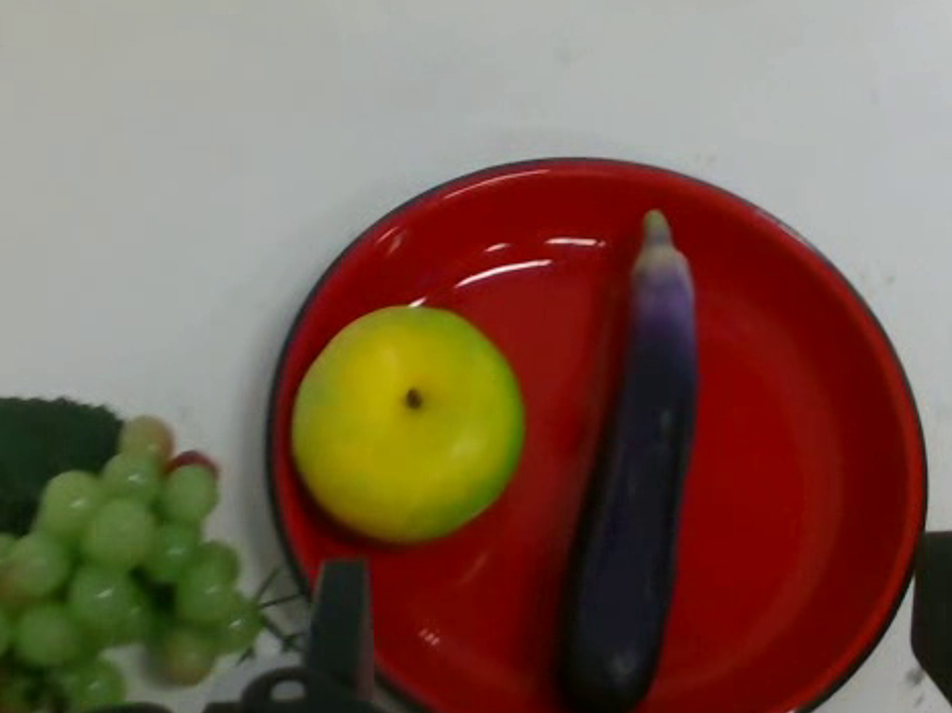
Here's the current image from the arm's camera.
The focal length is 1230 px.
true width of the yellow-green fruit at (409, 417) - 8 centimeters
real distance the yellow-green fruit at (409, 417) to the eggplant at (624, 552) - 9 centimeters
